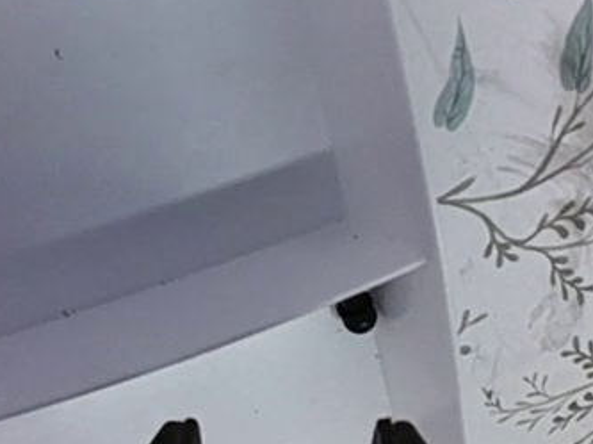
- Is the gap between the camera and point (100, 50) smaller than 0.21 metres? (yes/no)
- yes
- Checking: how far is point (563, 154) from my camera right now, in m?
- 0.160 metres
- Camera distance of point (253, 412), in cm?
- 14.4 centimetres
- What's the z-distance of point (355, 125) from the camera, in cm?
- 12.3 centimetres
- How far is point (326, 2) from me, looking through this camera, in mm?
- 115 millimetres
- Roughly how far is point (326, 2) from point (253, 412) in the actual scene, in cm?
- 9.6 centimetres
